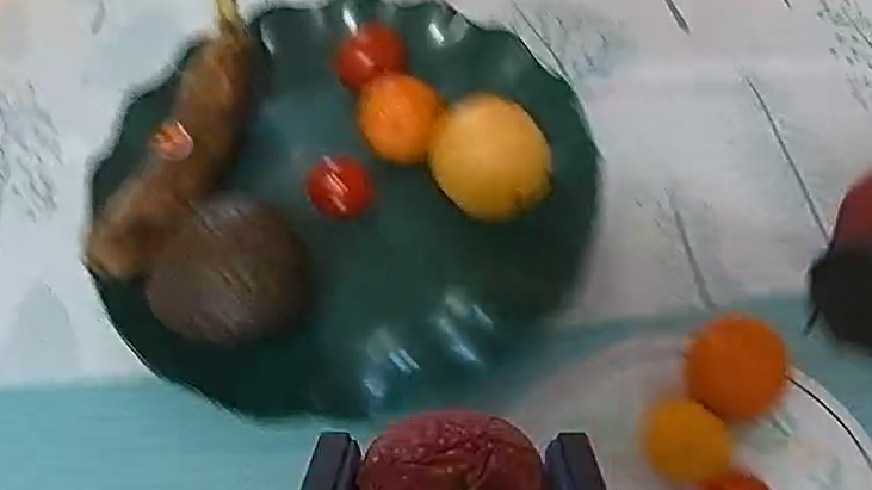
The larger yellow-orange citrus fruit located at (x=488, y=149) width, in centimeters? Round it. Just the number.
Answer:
5
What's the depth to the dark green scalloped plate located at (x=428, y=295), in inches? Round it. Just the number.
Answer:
13
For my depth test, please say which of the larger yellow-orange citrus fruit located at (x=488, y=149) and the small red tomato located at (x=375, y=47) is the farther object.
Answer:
small red tomato
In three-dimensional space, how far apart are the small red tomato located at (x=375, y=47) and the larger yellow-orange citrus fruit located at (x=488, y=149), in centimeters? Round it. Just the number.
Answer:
10
